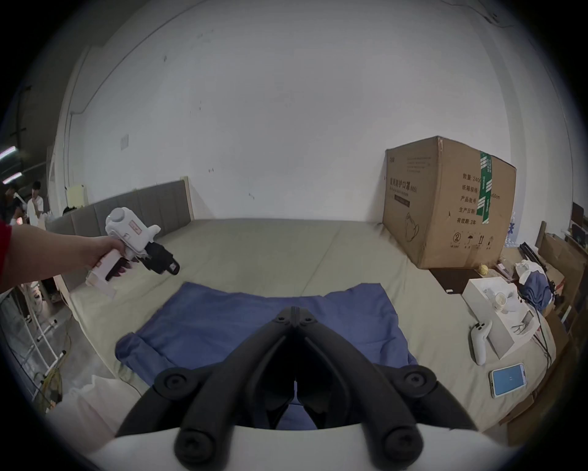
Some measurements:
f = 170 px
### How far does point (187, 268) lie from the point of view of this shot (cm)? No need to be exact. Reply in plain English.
Point (187, 268) appears at a camera distance of 61 centimetres.

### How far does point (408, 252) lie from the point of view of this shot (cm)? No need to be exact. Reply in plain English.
Point (408, 252) appears at a camera distance of 67 centimetres.

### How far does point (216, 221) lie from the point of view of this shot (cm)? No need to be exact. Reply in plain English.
Point (216, 221) appears at a camera distance of 124 centimetres.

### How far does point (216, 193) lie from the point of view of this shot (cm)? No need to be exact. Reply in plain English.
Point (216, 193) appears at a camera distance of 126 centimetres.

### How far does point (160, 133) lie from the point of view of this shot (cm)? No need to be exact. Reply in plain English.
Point (160, 133) appears at a camera distance of 112 centimetres.

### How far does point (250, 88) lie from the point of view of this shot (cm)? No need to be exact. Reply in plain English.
Point (250, 88) appears at a camera distance of 93 centimetres.

